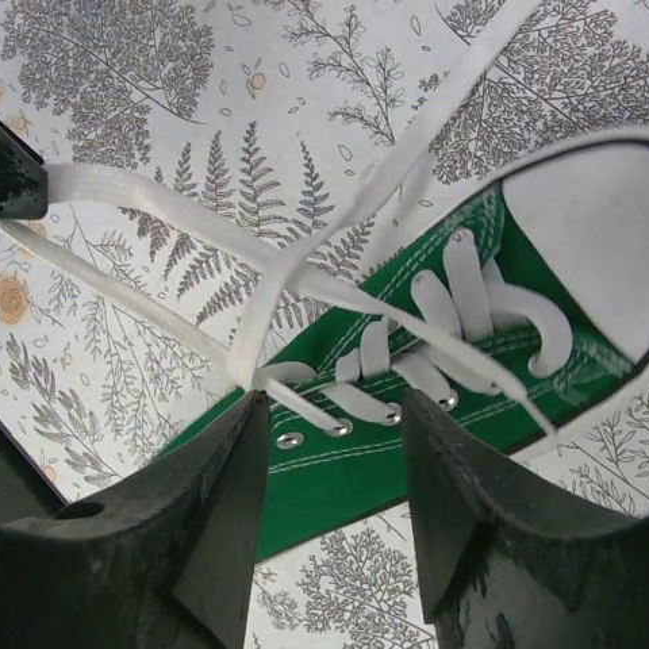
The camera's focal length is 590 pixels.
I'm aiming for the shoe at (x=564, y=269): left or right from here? Confirmed: right.
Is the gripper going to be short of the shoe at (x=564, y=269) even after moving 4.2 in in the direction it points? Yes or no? no
